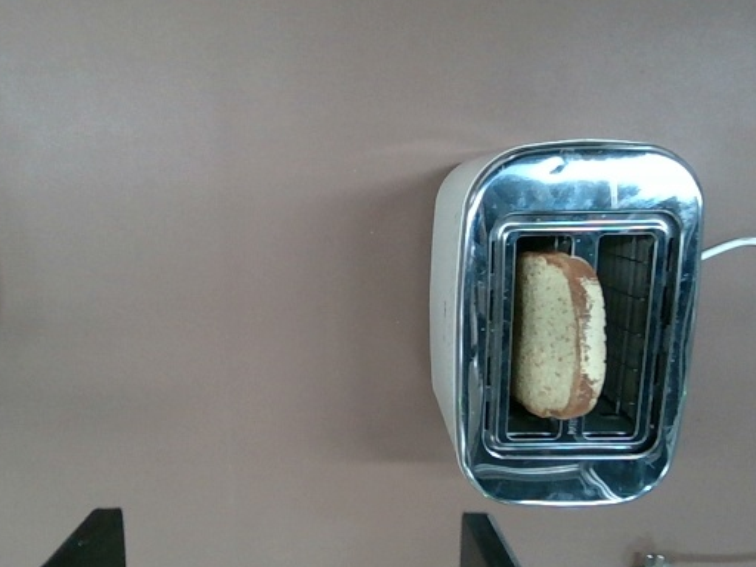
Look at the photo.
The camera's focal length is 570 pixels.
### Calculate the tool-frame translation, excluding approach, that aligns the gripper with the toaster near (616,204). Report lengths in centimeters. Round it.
right: 19, up: 11

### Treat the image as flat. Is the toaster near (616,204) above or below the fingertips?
above

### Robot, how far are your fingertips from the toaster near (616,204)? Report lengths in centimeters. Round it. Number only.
29

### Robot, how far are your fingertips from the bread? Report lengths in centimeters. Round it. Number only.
24

